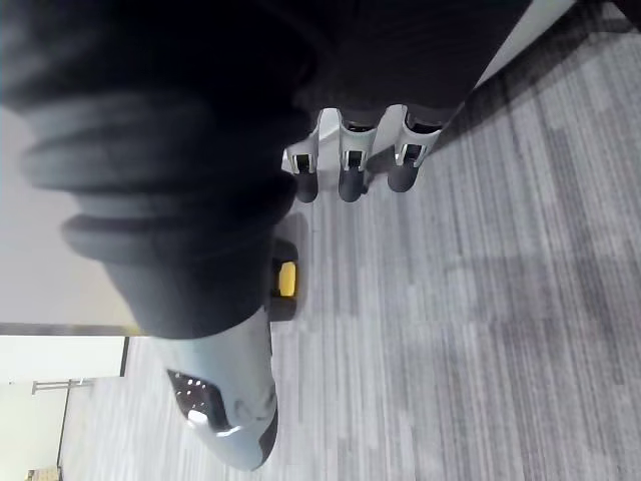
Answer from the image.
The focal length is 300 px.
Along the viewing direction, how far away is the spot at (372, 451)?
approx. 0.751 metres
Along the viewing direction, how far away is the spot at (536, 150)?
approx. 0.594 metres
Along the viewing direction, how far away is the spot at (449, 403)?
approx. 0.633 metres
Along the viewing direction, how far away is the spot at (265, 178)?
approx. 0.048 metres
Along the viewing direction, how far away is the spot at (542, 304)?
approx. 0.543 metres
Along the viewing direction, how far away is the spot at (588, 440)?
approx. 0.461 metres
What's the length of the vector from the spot at (285, 321) to the spot at (588, 440)?
approx. 0.807 metres
